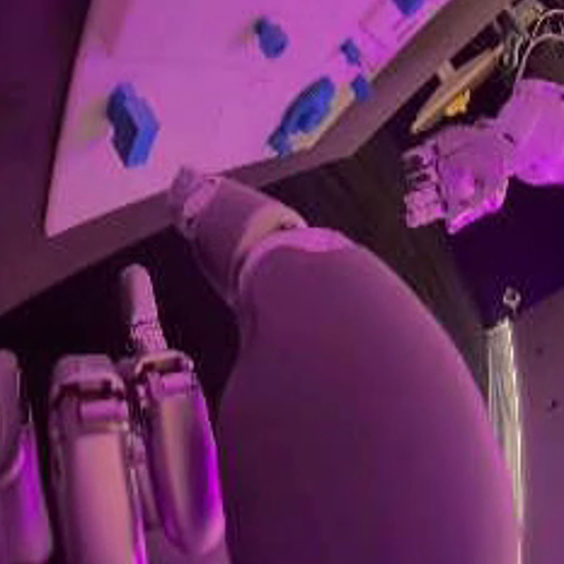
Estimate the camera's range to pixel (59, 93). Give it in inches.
Around 4.4 inches
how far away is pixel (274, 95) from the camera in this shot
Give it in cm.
Around 25.8 centimetres
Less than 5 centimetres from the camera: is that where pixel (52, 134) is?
No
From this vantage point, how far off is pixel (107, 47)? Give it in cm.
Around 9.8 centimetres
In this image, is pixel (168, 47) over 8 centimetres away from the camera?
Yes
